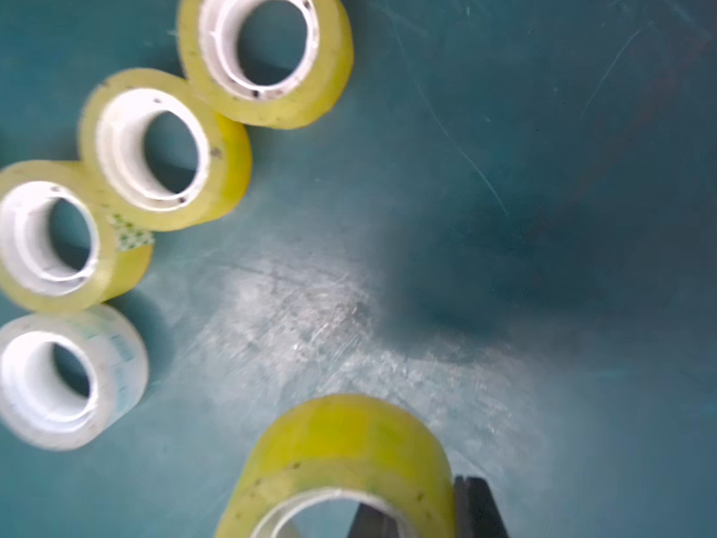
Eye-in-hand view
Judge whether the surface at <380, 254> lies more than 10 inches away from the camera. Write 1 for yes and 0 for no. 0
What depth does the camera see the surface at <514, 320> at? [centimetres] 15 centimetres.
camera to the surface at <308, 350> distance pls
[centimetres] 16 centimetres.
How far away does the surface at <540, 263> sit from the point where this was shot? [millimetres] 144 millimetres.
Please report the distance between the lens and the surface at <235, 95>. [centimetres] 14 centimetres.
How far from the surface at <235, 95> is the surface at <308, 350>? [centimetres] 8 centimetres.
